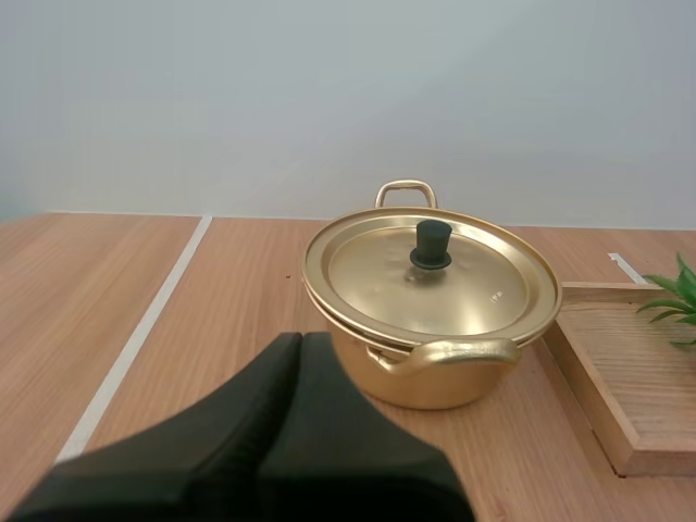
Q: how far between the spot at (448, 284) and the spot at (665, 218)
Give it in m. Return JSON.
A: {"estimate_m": 0.390}
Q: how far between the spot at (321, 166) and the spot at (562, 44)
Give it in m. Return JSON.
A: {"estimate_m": 0.263}
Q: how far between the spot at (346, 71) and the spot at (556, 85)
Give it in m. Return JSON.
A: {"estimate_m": 0.208}
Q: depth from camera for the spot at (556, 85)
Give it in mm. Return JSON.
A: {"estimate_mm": 416}
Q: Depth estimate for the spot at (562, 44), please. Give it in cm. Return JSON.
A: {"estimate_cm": 39.6}
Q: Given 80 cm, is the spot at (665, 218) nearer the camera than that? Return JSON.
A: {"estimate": true}
